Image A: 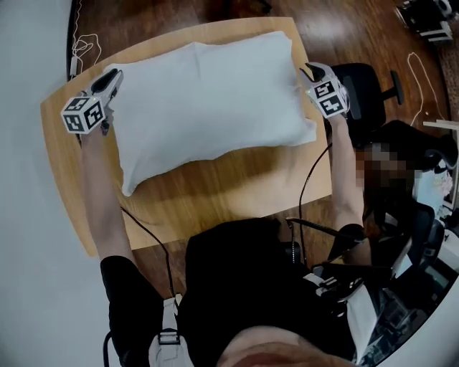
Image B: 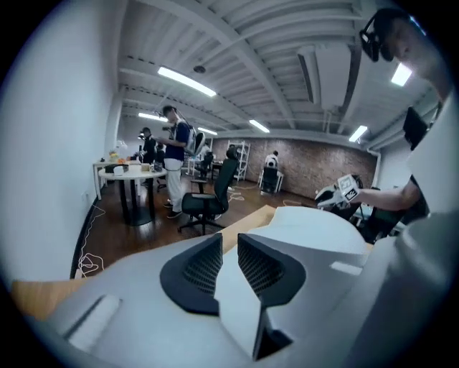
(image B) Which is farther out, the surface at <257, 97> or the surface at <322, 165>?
The surface at <322, 165> is deeper.
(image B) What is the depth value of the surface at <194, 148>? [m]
Somewhere near 1.60 metres.
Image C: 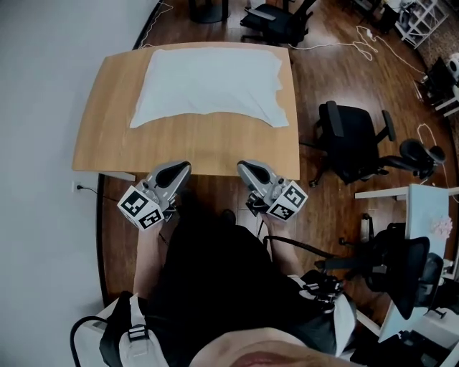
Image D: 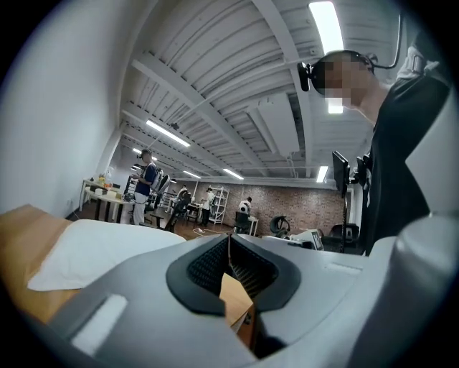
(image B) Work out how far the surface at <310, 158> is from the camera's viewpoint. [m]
Looks like 3.81 metres.
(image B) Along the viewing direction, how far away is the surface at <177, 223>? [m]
The surface at <177, 223> sits about 1.49 metres away.
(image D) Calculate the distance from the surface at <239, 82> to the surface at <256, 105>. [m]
They're about 0.50 metres apart.
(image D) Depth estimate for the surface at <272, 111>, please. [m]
It's roughly 1.55 metres from the lens.
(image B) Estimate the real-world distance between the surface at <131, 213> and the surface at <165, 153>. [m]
The distance is about 1.18 metres.
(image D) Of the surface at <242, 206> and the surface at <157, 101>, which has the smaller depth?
Pretty sure it's the surface at <157, 101>.
